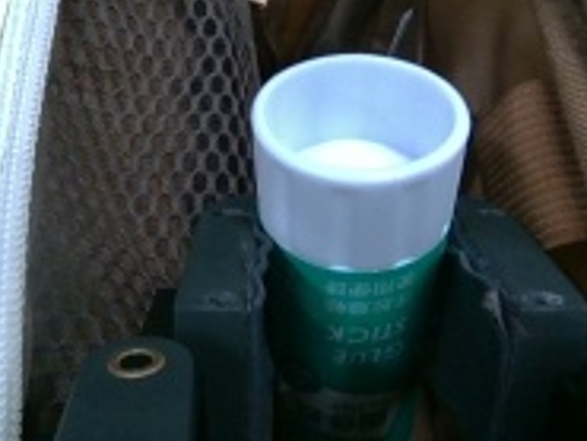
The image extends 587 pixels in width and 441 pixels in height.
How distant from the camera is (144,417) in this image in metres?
0.061

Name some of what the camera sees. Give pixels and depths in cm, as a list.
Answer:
- green glue stick [353,309]: 8.5 cm

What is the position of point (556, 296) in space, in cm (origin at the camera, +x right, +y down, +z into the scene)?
(2.8, 0.8, 7.3)

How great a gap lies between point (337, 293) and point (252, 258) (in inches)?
0.44

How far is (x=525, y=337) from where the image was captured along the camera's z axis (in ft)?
0.237

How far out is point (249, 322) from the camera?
0.073 metres

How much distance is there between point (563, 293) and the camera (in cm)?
7.4

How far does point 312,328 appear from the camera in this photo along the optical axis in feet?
0.290

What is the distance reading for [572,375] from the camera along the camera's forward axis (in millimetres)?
73

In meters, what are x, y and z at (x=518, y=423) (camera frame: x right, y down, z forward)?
(0.025, 0.022, 0.076)

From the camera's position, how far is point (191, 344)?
7.4cm

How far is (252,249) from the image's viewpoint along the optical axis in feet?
0.282
